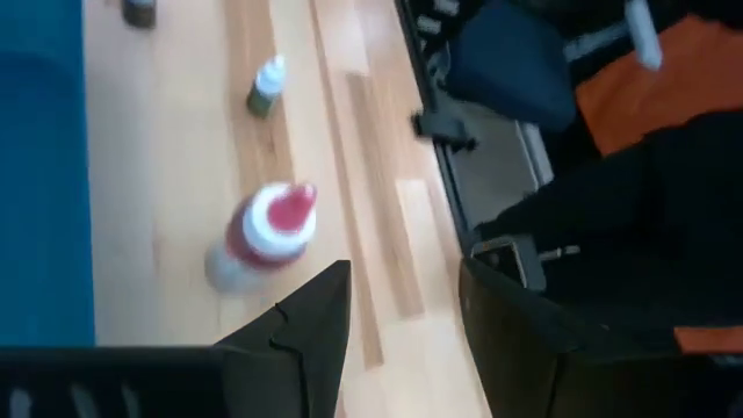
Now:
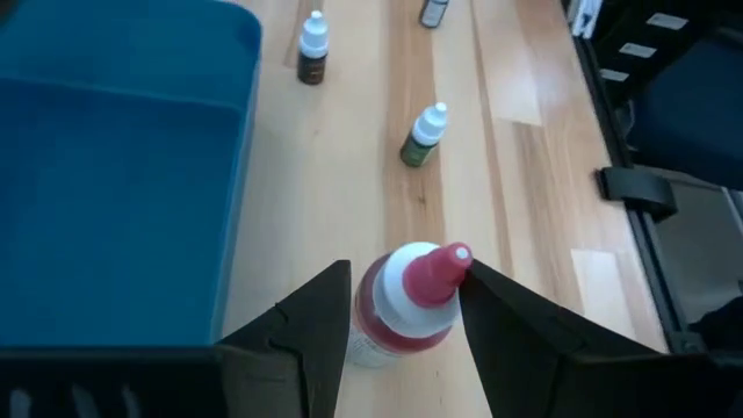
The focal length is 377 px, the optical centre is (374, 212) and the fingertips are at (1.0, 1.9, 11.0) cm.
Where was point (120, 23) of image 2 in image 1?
out of view
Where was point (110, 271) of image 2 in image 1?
out of view
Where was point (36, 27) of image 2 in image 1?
out of view
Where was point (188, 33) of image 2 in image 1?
out of view
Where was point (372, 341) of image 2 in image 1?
[243, 264]
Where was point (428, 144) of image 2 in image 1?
[273, 95]
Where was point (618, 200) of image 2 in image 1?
[428, 138]
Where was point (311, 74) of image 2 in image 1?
[139, 16]
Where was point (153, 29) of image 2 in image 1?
out of view
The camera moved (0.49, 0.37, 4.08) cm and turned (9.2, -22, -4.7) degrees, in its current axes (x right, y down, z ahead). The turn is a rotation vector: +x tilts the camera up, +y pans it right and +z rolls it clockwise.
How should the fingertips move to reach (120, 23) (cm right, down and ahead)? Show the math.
Same point in image 1: out of view, so can't triangulate
Depth ≈ 18.9 cm
Right of the camera ≈ -12.9 cm
Down from the camera ≈ -9.6 cm
From the fingertips = (right, down, depth) - fingertips = (-12.9, -9.6, 18.9) - (1.0, 1.9, 11.0) = (-13.9, -11.5, 7.9) cm
Would the fingertips close on that exact spot? no
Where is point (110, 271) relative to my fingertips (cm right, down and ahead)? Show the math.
Same point in image 1: out of view, so can't triangulate
Depth ≈ 18.4 cm
Right of the camera = (x - centre x) × depth / focal length = (110 - 374) × 18.4 / 377 = -12.9 cm
Down from the camera = (y - centre y) × depth / focal length = (271 - 212) × 18.4 / 377 = 2.9 cm
From the fingertips = (right, down, depth) - fingertips = (-12.9, 2.9, 18.4) - (1.0, 1.9, 11.0) = (-13.9, 1.0, 7.4) cm
Would the fingertips close on that exact spot? no
